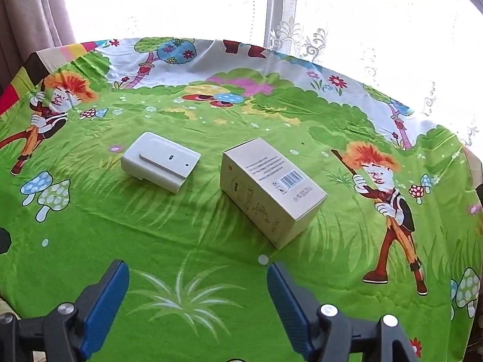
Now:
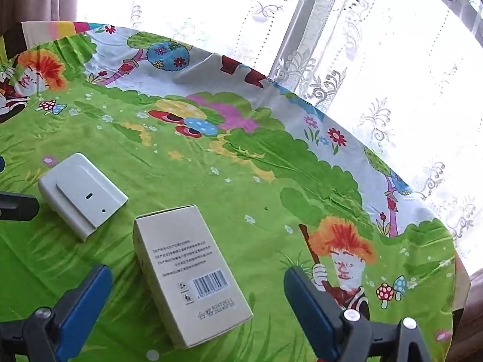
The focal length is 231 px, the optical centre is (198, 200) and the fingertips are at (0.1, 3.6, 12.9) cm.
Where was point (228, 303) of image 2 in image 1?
[308, 189]
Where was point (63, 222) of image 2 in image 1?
[153, 184]
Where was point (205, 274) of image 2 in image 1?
[286, 174]
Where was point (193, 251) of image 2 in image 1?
[271, 163]
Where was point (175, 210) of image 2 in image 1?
[248, 143]
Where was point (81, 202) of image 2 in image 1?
[166, 163]
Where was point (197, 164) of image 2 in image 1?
[240, 123]
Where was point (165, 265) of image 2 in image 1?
[258, 174]
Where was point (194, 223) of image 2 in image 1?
[264, 147]
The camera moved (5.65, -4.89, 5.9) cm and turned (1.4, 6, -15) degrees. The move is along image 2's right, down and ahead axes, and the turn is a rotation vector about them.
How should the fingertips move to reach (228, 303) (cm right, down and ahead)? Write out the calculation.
In image 1: (308, 189)
Lens distortion: too large to triangulate
Depth by eye: about 13.7 cm
Right of the camera: about 1.9 cm
Down from the camera: about 6.6 cm
Offset = (right, down, depth) - fingertips = (1.9, 6.6, 13.7) - (0.1, 3.6, 12.9) = (1.8, 3.0, 0.8) cm
Between the fingers? no
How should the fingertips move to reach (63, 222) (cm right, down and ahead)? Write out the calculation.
In image 1: (153, 184)
Lens distortion: too large to triangulate
Depth by eye: about 19.4 cm
Right of the camera: about -13.1 cm
Down from the camera: about 2.1 cm
Offset = (right, down, depth) - fingertips = (-13.1, 2.1, 19.4) - (0.1, 3.6, 12.9) = (-13.2, -1.5, 6.5) cm
Between the fingers? no
